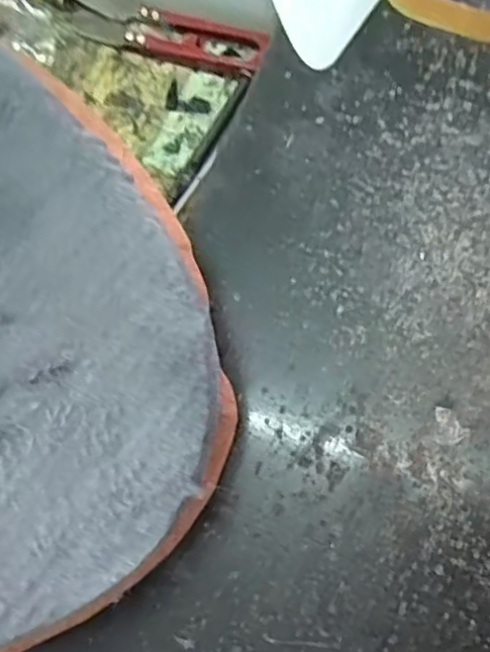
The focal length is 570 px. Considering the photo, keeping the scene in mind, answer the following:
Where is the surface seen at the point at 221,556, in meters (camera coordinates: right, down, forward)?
(-0.009, 0.080, 0.188)

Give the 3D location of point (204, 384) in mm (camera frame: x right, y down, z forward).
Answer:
(-12, 19, 181)

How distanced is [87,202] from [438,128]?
0.141 meters

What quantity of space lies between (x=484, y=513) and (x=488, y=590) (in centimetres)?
2.6

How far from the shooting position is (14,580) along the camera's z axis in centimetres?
16.5

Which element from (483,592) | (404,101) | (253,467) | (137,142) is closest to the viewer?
(483,592)

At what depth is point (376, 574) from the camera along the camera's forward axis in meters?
0.176

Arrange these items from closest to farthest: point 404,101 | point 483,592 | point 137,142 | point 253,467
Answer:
1. point 483,592
2. point 253,467
3. point 404,101
4. point 137,142

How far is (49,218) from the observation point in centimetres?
20.8

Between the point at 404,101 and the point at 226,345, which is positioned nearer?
the point at 226,345

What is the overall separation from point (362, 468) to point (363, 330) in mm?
53

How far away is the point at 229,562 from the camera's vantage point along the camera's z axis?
18.7 centimetres

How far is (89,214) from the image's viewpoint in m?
0.204

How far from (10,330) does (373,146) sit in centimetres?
15.5

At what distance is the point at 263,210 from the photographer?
0.242 meters

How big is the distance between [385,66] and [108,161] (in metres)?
0.129

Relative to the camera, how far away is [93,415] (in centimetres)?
18.2

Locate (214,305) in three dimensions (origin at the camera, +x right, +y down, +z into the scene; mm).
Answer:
(-11, -6, 229)

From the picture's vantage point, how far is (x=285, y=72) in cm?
26.8

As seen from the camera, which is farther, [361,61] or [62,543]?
[361,61]

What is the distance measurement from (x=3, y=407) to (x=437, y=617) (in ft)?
0.506

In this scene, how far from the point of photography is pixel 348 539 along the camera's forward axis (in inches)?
7.21

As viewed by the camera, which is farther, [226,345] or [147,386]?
[226,345]
